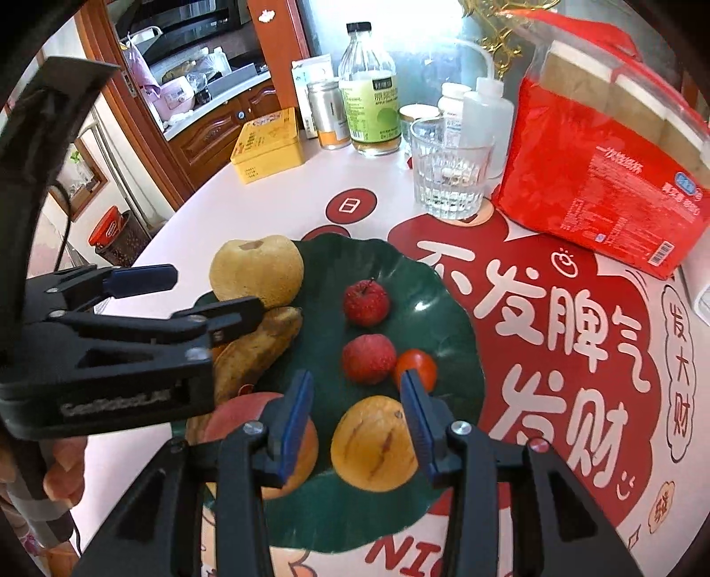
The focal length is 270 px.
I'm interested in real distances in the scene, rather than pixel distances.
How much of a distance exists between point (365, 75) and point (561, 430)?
0.407m

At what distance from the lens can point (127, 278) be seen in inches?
4.87

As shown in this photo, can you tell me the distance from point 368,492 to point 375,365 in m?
0.084

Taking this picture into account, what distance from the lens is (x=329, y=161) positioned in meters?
0.351

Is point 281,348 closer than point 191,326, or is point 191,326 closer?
point 191,326

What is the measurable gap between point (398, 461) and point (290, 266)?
145mm

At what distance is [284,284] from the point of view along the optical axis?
0.620ft

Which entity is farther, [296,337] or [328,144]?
[328,144]

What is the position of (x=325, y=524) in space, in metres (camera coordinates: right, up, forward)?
(-0.019, -0.137, 0.128)

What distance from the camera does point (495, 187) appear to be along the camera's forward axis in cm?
26.3

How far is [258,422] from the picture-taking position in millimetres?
80

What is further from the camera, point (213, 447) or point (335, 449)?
point (335, 449)

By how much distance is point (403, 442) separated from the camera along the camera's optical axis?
0.386 ft

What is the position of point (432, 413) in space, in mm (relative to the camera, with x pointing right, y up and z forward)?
(27, -38, 87)

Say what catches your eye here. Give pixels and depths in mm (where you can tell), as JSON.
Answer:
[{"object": "cherry tomato", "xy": [416, 364]}, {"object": "dark green wavy plate", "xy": [426, 284], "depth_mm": 195}, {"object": "big yellow pear", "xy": [257, 270], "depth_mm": 176}, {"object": "yellow fruit", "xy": [375, 444], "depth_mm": 117}]

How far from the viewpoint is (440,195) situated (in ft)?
0.800

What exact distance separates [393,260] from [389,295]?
2.9 cm

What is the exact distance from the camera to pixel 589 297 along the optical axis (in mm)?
190
